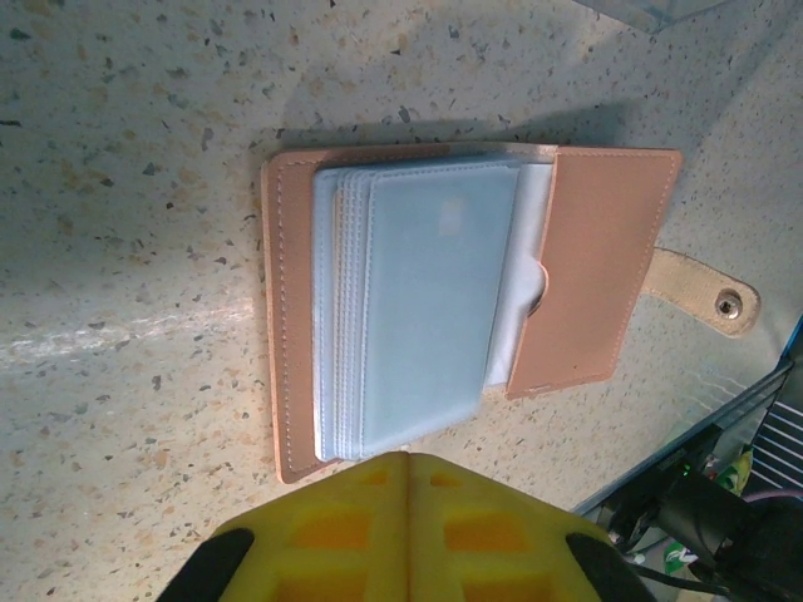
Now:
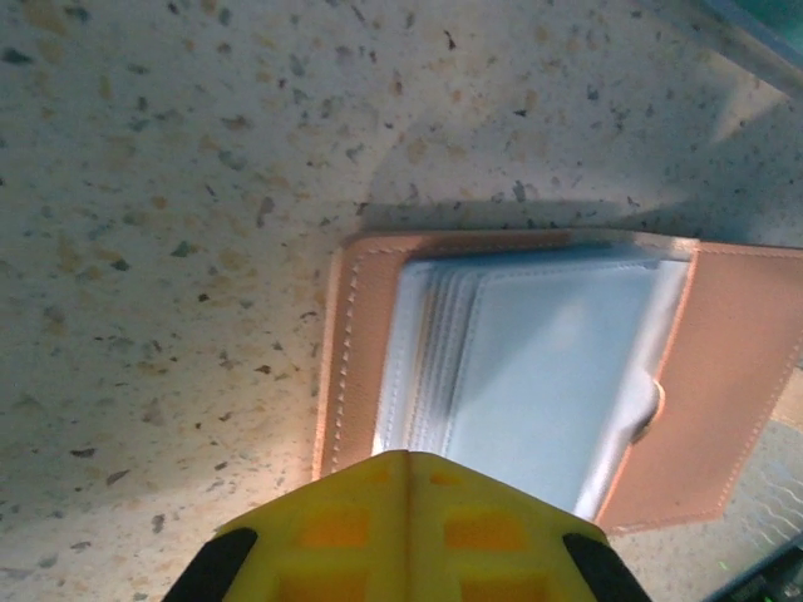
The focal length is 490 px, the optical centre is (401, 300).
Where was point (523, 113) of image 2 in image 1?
[398, 52]
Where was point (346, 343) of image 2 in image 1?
[280, 234]
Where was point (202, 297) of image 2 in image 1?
[169, 205]
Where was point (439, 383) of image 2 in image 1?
[354, 262]
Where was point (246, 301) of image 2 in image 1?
[201, 208]
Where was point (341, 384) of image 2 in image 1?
[281, 267]
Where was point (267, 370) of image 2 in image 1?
[224, 261]
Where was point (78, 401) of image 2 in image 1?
[88, 286]
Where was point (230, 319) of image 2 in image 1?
[191, 221]
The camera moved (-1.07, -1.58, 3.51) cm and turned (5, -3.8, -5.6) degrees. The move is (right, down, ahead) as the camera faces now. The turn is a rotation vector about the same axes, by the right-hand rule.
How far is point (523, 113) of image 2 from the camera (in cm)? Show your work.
Same point in image 1: (398, 52)
Lens distortion: small
Without the rotation = (398, 52) rotated by (-5, 3.8, 5.6) degrees = (451, 105)
Parallax in x = 451 - 523 = -72 px
Pixels from centre = 451 - 401 = 50 px
Depth = (focal length * move right - pixels from centre * move ahead) / parallax = (490 * (-1.07) - 50 * 3.51) / (-72) = (-524.3 - 175.5) / (-72) = -699.8 / (-72) = 9.7 cm
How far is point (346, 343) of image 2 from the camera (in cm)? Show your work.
Same point in image 1: (280, 234)
Lens distortion: small
Without the rotation = (280, 234) rotated by (-5, 3.8, 5.6) degrees = (320, 268)
Parallax in y = 268 - 343 = -75 px
Pixels from centre = 268 - 300 = -32 px
Depth = (focal length * move down - pixels from centre * move ahead) / parallax = (490 * (-1.58) - (-32) * 3.51) / (-75) = (-774.2 - (-112.32)) / (-75) = -661.88 / (-75) = 8.8 cm
